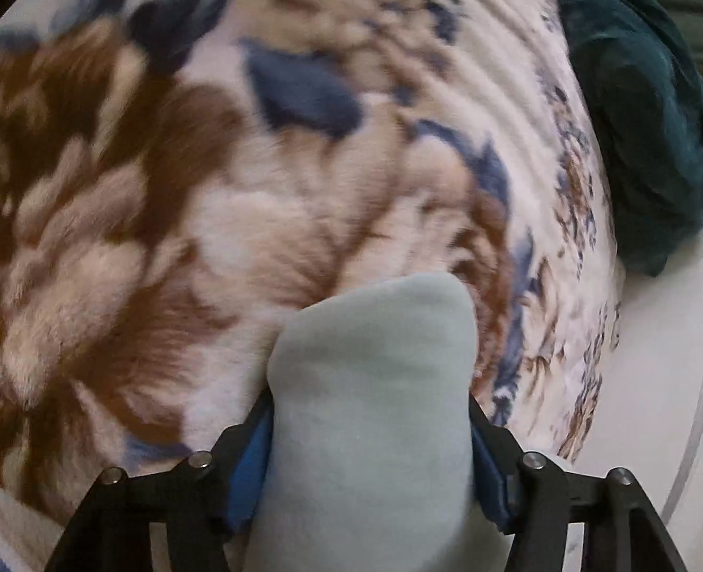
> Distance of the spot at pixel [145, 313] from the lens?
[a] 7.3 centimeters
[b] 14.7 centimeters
[a]
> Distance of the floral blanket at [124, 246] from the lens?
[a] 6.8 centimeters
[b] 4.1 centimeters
[a]
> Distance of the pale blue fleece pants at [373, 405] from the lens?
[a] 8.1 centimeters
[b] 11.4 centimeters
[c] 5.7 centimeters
[a]
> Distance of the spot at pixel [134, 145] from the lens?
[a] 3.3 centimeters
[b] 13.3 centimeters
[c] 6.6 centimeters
[c]
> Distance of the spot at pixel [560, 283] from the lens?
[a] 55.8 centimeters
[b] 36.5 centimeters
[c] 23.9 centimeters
[c]
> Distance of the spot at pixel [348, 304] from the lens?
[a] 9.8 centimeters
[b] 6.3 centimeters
[a]
